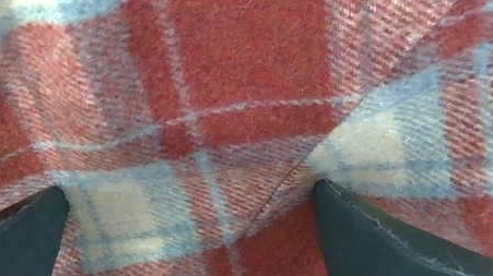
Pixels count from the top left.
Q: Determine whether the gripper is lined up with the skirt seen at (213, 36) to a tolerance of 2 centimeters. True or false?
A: false
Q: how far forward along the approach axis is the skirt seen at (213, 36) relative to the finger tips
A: around 2.2 centimeters
